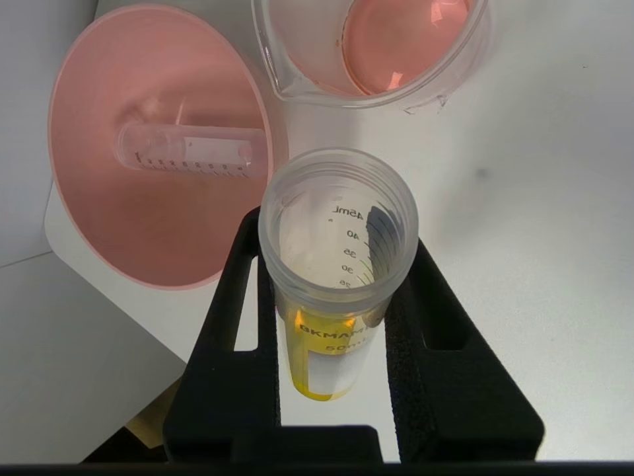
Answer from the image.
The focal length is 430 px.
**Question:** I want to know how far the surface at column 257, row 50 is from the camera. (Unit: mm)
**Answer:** about 263 millimeters

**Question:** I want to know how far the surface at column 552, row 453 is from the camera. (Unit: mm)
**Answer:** about 265 millimeters

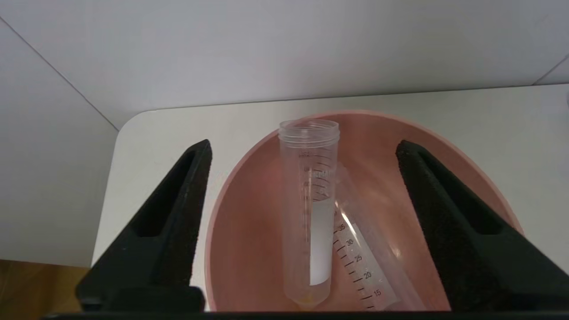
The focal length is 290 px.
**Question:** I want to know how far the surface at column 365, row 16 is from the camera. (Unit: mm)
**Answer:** about 184 millimeters

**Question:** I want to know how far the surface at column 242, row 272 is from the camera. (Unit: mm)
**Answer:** about 157 millimeters

